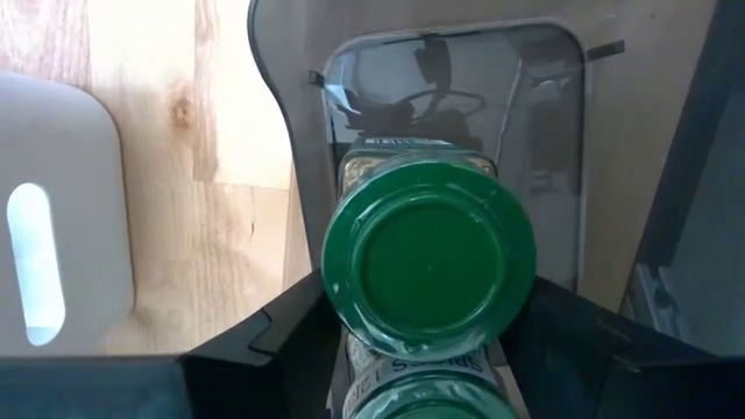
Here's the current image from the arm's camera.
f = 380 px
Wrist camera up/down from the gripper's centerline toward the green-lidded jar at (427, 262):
up
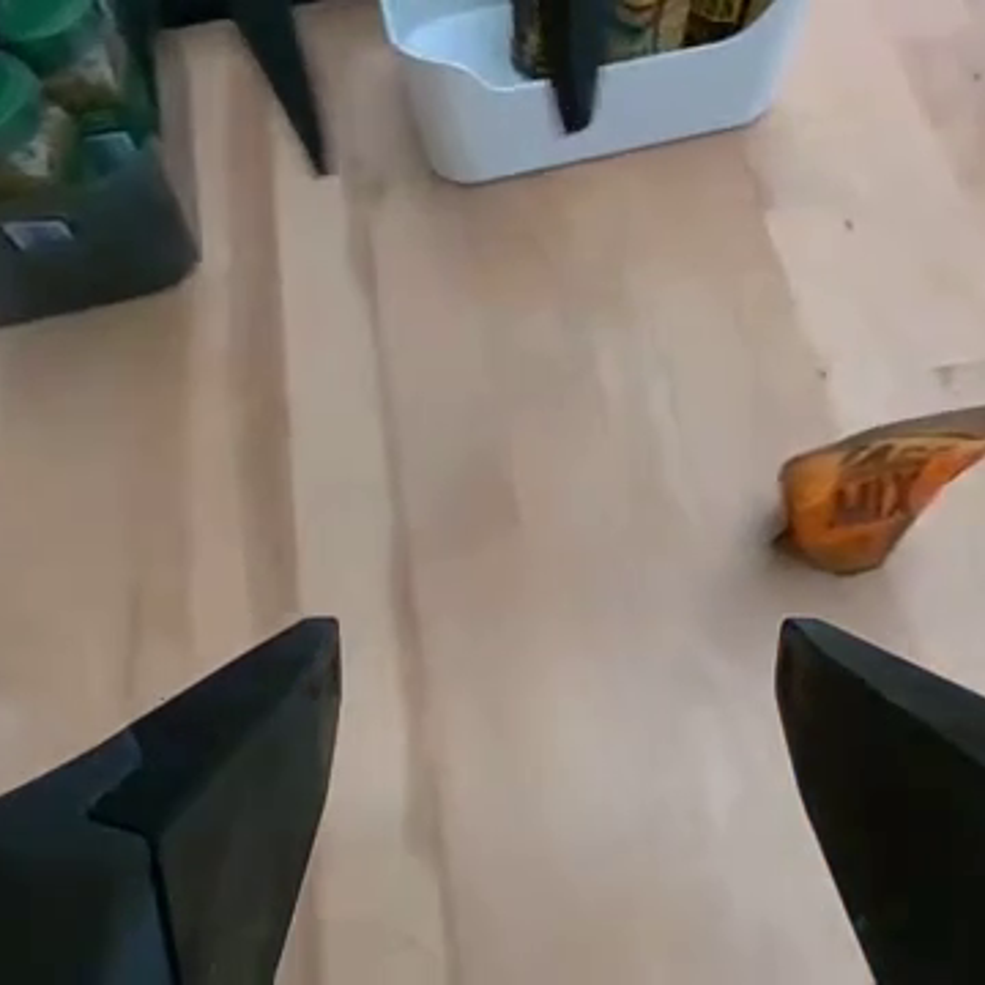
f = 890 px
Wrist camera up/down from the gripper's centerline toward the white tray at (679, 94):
up
